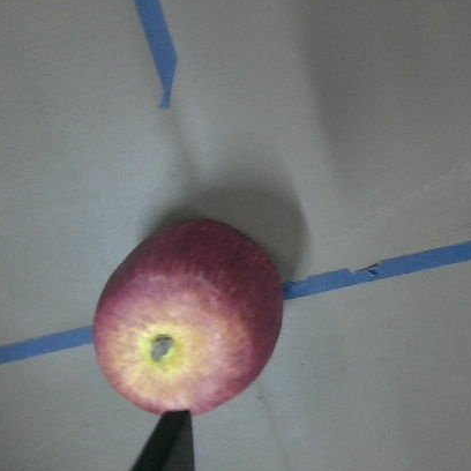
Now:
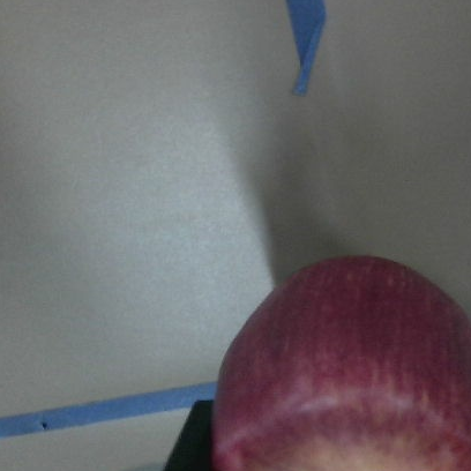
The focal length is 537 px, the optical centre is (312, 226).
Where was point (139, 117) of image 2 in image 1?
[57, 124]
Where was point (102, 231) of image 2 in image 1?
[34, 205]
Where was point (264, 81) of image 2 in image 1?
[140, 99]
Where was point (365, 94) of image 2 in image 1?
[208, 106]
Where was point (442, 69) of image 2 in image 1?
[257, 90]
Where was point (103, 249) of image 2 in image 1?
[35, 219]
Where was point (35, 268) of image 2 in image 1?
out of view
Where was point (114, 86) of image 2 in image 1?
[39, 103]
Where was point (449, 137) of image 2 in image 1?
[267, 135]
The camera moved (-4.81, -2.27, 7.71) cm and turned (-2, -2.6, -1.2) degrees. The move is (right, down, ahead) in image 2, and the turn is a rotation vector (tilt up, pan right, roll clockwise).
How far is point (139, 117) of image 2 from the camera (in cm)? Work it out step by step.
Same point in image 1: (57, 124)
Lens distortion: small
Without the rotation = (57, 124) rotated by (2, 2.6, 1.2) degrees = (87, 102)
Shift in x = 87 - 139 = -52 px
Pixels from centre = 87 - 312 = -225 px
Depth = (focal length * move right - pixels from centre * move ahead) / shift = (537 * (-4.81) - (-225) * 7.71) / (-52) = (-2582.97 - (-1734.75)) / (-52) = -848.22 / (-52) = 16.3 cm
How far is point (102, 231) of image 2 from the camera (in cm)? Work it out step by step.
Same point in image 1: (34, 205)
Lens distortion: small
Without the rotation = (34, 205) rotated by (2, 2.6, 1.2) degrees = (64, 181)
Shift in y = 181 - 231 = -50 px
Pixels from centre = 181 - 226 = -45 px
Depth = (focal length * move down - pixels from centre * move ahead) / shift = (537 * (-2.27) - (-45) * 7.71) / (-50) = (-1218.99 - (-346.95)) / (-50) = -872.04 / (-50) = 17.4 cm
